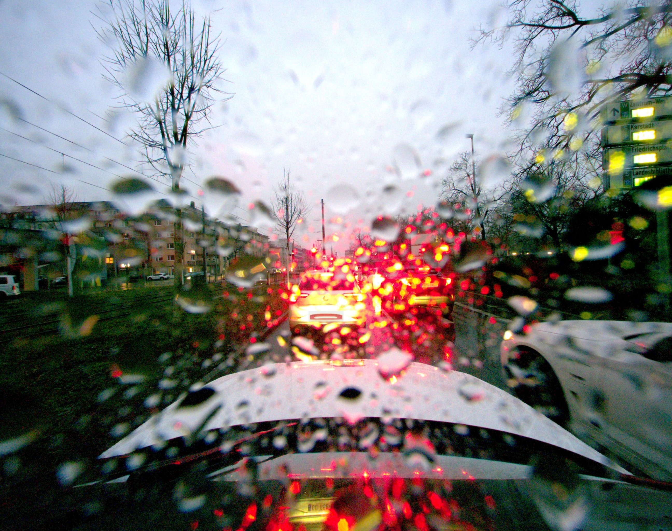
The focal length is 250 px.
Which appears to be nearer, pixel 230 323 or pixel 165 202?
pixel 165 202

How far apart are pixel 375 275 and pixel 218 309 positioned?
817 cm

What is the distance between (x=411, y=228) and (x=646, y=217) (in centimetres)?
2514

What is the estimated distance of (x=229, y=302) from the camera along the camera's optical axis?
10622mm

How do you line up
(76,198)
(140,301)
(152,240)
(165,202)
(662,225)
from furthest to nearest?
(152,240), (662,225), (76,198), (140,301), (165,202)

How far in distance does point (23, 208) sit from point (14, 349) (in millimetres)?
47417

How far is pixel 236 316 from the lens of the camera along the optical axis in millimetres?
7067

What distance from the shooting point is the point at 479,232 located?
1399cm

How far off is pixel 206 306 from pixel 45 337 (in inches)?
167

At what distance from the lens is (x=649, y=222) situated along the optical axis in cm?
2012

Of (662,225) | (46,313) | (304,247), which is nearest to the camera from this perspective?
(46,313)

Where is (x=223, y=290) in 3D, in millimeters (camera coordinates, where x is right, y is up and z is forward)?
(-8035, -1803, 17220)

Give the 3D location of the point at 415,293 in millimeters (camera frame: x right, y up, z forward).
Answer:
(2179, -854, 7356)

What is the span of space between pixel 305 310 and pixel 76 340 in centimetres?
490

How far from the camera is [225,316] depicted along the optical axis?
7102 millimetres

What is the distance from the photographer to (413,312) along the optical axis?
7389 mm

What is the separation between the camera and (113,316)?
27.6ft

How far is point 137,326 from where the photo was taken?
6.46 m

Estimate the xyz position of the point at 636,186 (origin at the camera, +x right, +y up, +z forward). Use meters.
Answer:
(7.37, 1.90, 6.26)

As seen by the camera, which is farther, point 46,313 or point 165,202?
point 46,313

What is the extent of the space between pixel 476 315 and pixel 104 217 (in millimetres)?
78618

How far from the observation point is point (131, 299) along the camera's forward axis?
1369cm

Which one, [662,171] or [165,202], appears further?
[662,171]
